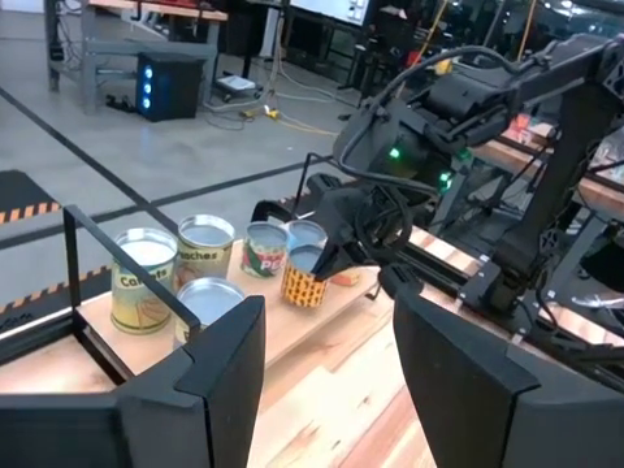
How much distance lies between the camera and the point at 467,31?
13.853ft

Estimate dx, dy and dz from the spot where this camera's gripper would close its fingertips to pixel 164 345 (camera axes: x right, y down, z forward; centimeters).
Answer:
(-17.1, 10.5, 35.4)

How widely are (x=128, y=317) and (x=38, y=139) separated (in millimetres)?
2920

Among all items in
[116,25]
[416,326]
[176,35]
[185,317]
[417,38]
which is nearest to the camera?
[416,326]

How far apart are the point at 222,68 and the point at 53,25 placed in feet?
6.875

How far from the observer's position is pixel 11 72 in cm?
369.1

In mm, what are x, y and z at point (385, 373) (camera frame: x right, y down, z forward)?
(100, 192, 581)

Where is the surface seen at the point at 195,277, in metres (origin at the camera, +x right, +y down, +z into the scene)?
(-0.139, 0.052, 0.495)

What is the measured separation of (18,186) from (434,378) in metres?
2.729

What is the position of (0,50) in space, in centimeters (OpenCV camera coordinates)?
(-321.4, -189.8, 415.5)

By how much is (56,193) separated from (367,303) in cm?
222.4

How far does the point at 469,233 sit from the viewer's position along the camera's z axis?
2.874 meters

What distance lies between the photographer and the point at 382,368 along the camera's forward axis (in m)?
0.587

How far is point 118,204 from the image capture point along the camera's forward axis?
233.6 cm

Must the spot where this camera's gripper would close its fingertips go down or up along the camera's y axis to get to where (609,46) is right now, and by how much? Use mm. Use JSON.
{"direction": "up", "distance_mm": 226}

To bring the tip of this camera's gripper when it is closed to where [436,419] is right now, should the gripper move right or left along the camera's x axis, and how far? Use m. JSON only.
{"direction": "right", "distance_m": 0.020}

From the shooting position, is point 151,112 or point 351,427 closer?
point 351,427

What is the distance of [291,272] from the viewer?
562mm

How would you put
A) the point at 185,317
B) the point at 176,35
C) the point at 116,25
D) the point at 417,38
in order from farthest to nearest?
the point at 417,38, the point at 176,35, the point at 116,25, the point at 185,317

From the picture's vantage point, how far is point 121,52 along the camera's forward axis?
316.4 centimetres

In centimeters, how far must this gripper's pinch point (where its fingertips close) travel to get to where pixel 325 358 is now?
48.9

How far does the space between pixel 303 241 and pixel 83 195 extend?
2.098 meters

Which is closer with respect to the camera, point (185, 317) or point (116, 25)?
point (185, 317)

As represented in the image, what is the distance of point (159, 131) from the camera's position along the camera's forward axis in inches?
132.12

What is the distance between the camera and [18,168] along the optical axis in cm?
238.8

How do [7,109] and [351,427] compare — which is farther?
[7,109]

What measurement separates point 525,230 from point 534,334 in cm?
18.3
